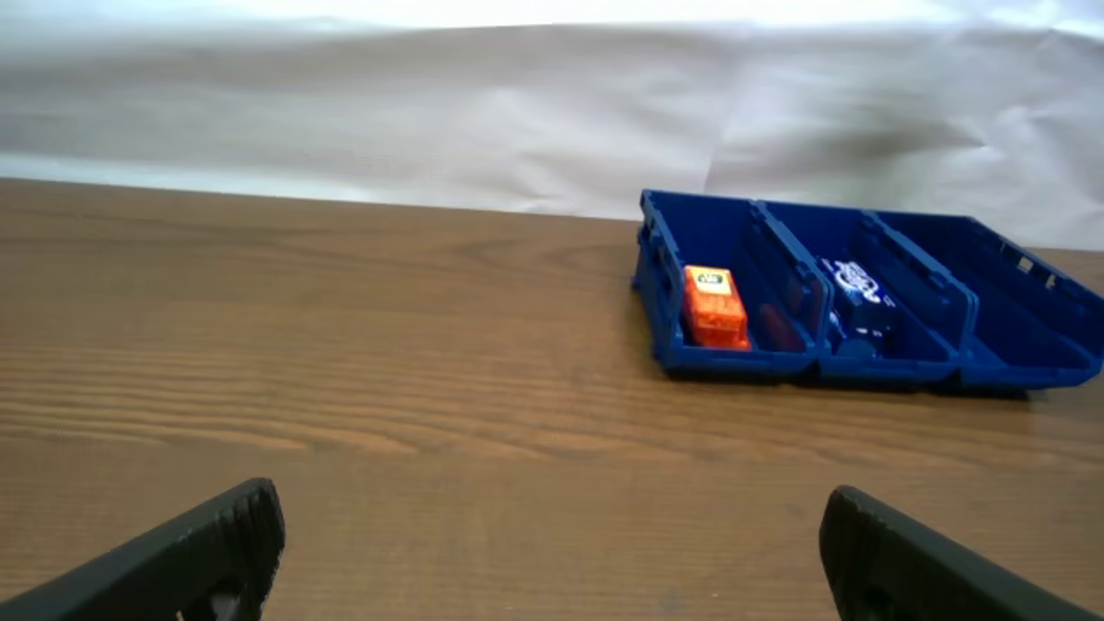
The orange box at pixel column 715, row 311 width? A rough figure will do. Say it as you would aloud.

four centimetres

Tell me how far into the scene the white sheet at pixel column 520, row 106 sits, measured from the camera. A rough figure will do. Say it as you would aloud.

fifty-six centimetres

